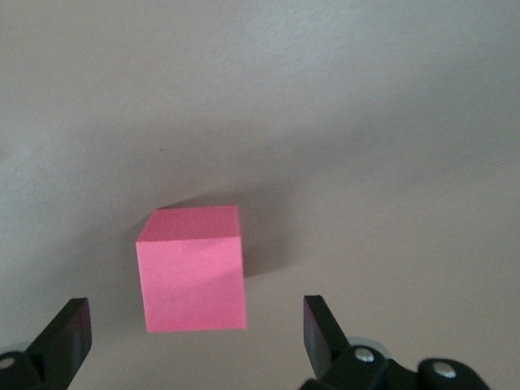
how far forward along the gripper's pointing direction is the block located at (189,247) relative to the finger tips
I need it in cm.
Approx. 4.6 cm.

